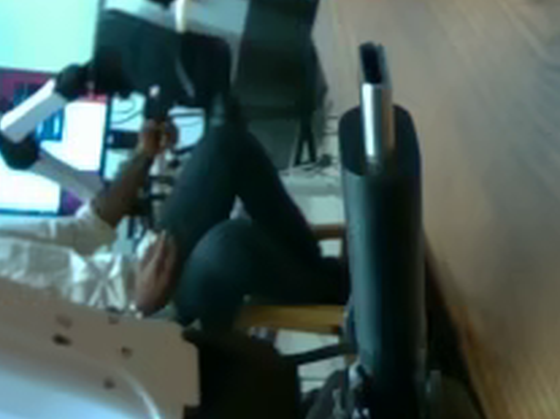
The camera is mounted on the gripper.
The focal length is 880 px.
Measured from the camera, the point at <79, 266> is 241.6 cm away.
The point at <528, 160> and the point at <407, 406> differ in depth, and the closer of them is the point at <407, 406>.
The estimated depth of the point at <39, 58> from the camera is 394.8 cm.
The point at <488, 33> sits 49.4 cm from the camera.
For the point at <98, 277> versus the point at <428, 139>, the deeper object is the point at <98, 277>.
